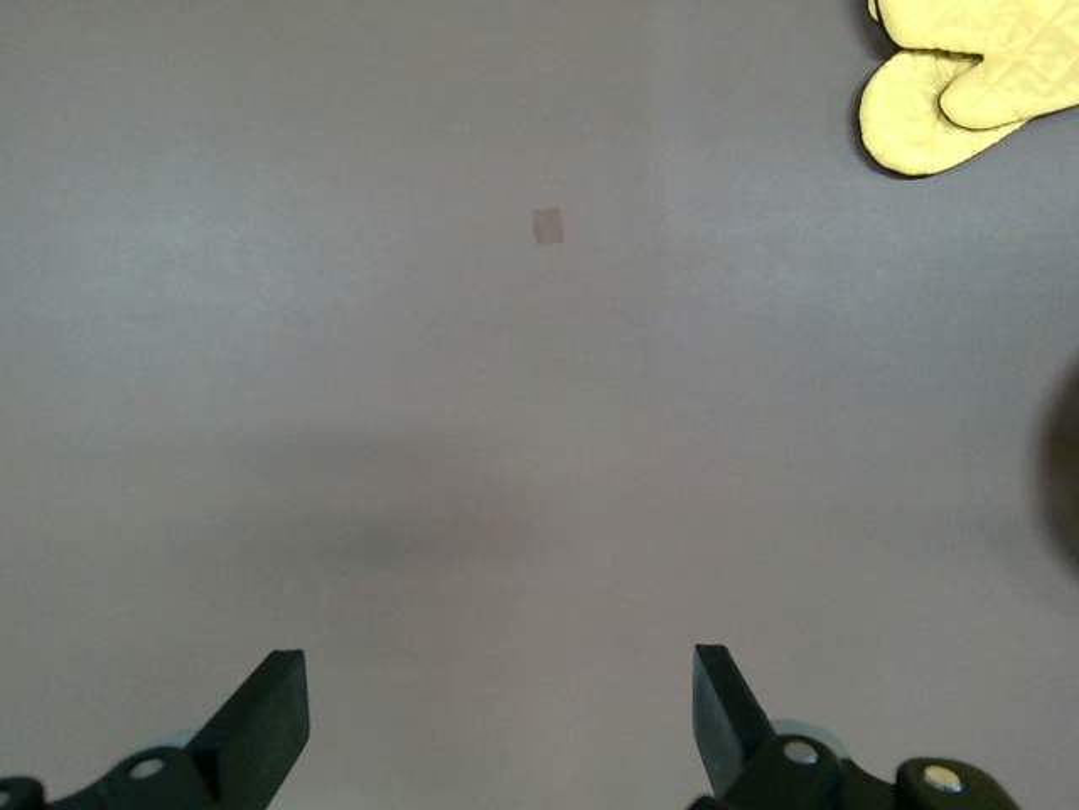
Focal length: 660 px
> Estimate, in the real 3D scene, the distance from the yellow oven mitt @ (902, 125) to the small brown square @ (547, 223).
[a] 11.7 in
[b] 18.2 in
[a]
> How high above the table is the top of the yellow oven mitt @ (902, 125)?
0.6 in
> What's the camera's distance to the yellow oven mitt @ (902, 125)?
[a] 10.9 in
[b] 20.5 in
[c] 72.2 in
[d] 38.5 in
[b]
